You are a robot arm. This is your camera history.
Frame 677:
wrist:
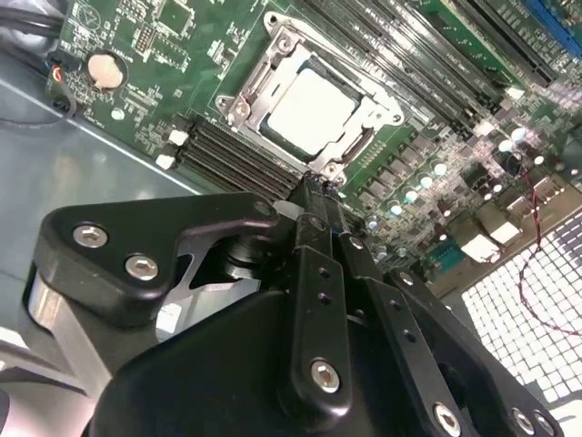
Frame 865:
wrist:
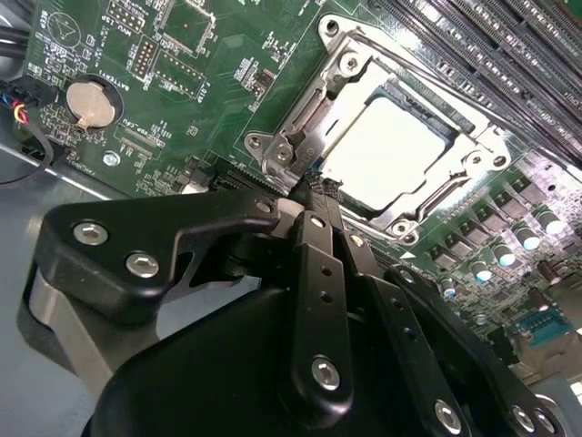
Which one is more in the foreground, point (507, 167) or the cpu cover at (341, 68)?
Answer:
the cpu cover at (341, 68)
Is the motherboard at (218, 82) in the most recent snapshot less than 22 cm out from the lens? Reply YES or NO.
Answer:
YES
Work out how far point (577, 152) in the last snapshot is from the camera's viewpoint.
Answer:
about 15.2 cm
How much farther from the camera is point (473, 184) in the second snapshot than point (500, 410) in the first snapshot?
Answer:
8.9 cm
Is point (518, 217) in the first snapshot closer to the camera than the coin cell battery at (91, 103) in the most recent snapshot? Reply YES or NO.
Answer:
NO
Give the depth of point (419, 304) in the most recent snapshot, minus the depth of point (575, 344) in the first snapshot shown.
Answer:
-7.9 cm
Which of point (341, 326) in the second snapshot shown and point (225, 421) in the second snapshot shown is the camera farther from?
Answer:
point (341, 326) in the second snapshot shown
